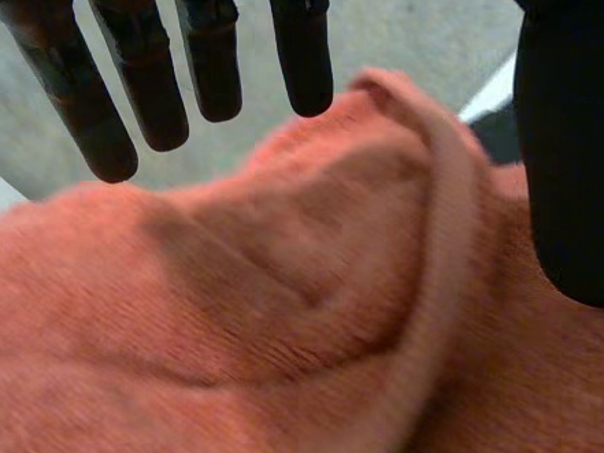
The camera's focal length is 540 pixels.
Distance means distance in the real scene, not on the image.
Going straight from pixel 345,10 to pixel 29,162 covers 12.2 in.
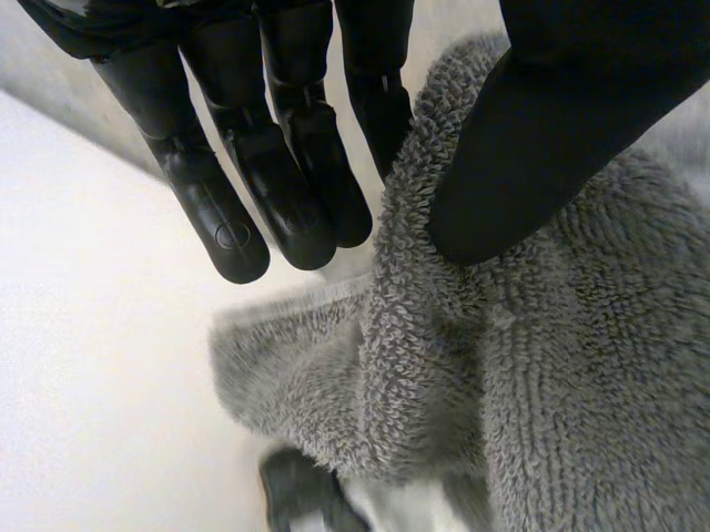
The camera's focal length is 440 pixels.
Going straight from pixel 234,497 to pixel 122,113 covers 19.6 in.
